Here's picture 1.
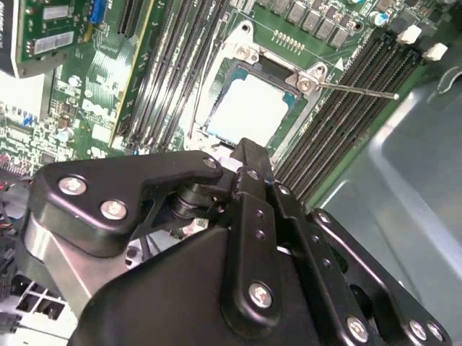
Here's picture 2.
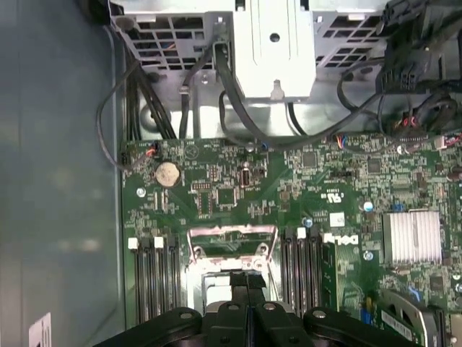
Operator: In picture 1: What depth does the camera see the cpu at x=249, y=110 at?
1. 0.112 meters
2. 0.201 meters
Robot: 2
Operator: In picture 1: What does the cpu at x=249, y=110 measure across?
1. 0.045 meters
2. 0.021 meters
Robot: 1
